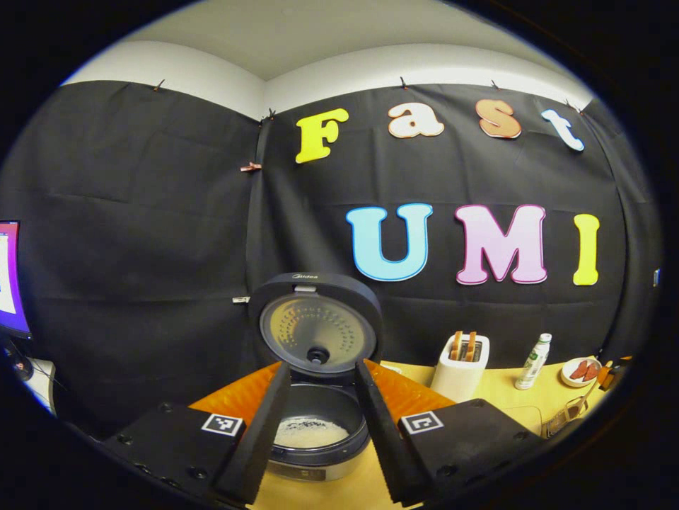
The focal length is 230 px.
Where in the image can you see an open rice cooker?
(313, 397)

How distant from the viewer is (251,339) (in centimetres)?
102.6

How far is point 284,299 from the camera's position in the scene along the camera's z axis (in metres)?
0.35

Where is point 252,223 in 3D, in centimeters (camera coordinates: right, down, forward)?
(-43.6, -18.3, 107.3)

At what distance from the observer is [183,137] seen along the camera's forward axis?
2.282 ft

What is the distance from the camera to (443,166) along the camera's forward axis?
74.4 cm

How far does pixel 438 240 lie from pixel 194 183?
1.02 m

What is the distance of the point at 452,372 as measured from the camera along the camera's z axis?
426 millimetres

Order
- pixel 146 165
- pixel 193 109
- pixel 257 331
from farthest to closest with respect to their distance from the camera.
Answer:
pixel 193 109 > pixel 146 165 > pixel 257 331

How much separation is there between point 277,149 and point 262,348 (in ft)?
3.61

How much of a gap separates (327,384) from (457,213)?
731 mm

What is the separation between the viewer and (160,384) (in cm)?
53.2

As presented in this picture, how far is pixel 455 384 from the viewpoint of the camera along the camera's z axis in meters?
0.42

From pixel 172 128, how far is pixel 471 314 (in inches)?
58.12

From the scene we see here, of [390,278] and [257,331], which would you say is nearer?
[257,331]

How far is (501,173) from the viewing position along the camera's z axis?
2.108 ft

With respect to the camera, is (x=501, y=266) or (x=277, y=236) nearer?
(x=501, y=266)

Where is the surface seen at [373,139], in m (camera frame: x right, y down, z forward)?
(0.157, -0.571, 0.862)
